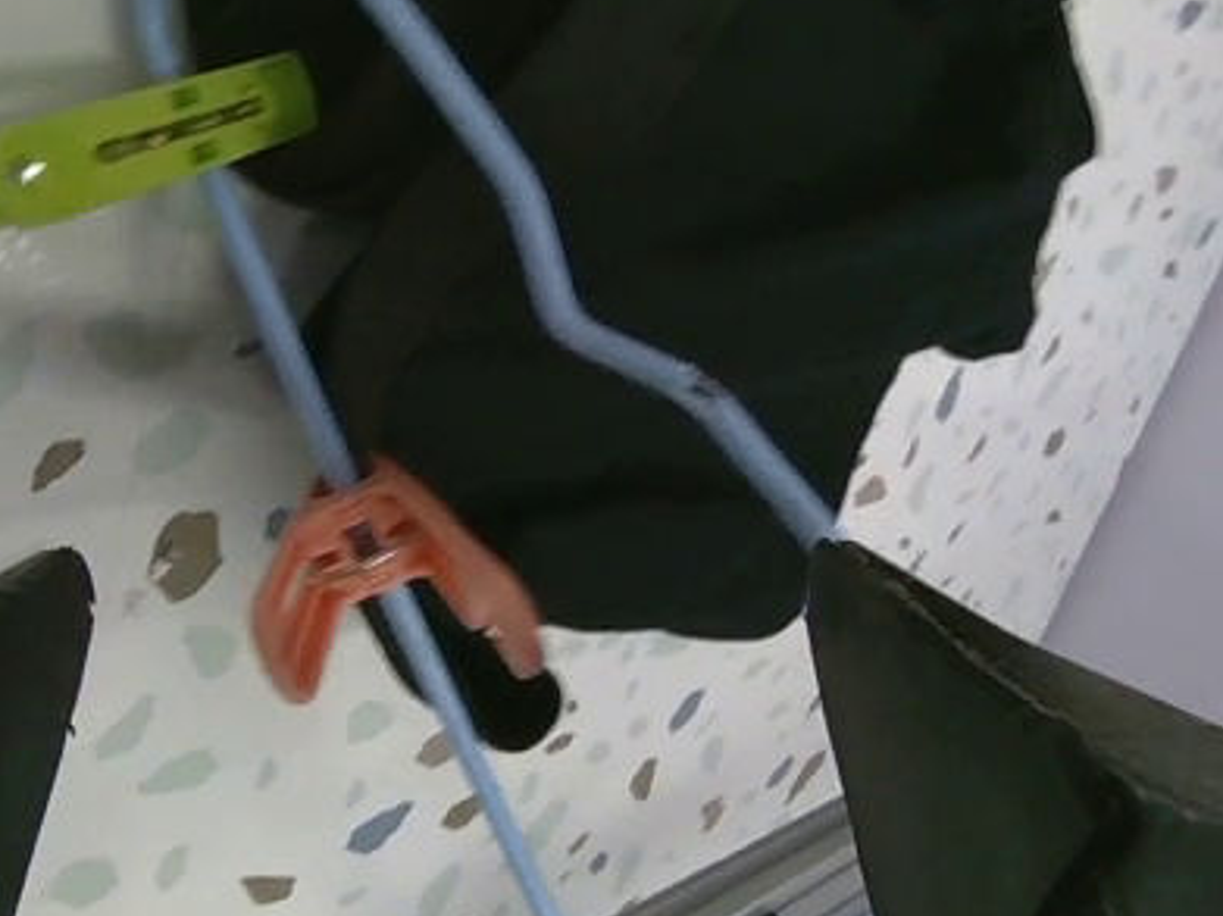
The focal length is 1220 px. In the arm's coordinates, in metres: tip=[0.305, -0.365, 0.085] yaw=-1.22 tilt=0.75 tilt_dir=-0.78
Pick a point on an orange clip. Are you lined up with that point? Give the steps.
Orange clip: pixel (361, 539)
Where the gripper would land if lowered straight down: (167, 331)
Error right in the picture ≈ 0.009 m
Error up in the picture ≈ -0.024 m
Picture right, in the arm's axes = (cos(yaw), sin(yaw)) = (cos(-1.22), sin(-1.22)) = (0.344, -0.939)
Picture up, in the arm's axes = (-sin(yaw), cos(yaw)) = (0.939, 0.344)
Move = error right × picture right + error up × picture up = 0.009 × (0.344, -0.939) + (-0.024) × (0.939, 0.344) = (-0.019, -0.017) m
Goal = tip + move = (0.305, -0.365) + (-0.019, -0.017) = (0.286, -0.382) m
Distance to move = √((-0.019)² + (-0.017)²) = 0.025 m
Lined up (within 0.02 m)? 0.025 ≥ 0.02, so no
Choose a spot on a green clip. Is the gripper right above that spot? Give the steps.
Green clip: pixel (64, 164)
Where the gripper would land if lowered straight down: (167, 331)
Error right in the picture ≈ -0.018 m
Error up in the picture ≈ 0.040 m
Picture right, in the arm's axes = (cos(yaw), sin(yaw)) = (cos(-1.22), sin(-1.22)) = (0.344, -0.939)
Picture up, in the arm's axes = (-sin(yaw), cos(yaw)) = (0.939, 0.344)
Move = error right × picture right + error up × picture up = -0.018 × (0.344, -0.939) + 0.040 × (0.939, 0.344) = (0.031, 0.031) m
Goal = tip + move = (0.305, -0.365) + (0.031, 0.031) = (0.336, -0.334) m
Distance to move = √(0.031² + 0.031²) = 0.044 m
Lined up (within 0.02 m)? 0.044 ≥ 0.02, so no
